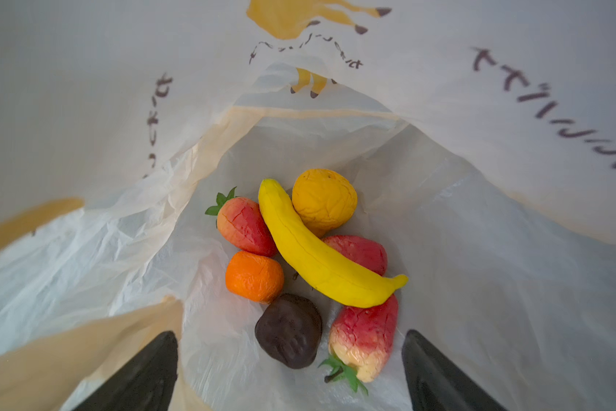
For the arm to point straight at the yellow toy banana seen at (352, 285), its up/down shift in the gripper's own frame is 1.8 inches down.
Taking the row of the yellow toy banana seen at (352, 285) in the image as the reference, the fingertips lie below it.
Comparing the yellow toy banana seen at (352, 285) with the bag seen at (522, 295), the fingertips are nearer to the yellow toy banana.
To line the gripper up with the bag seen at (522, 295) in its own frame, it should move 7.9 inches right and 2.7 inches down.
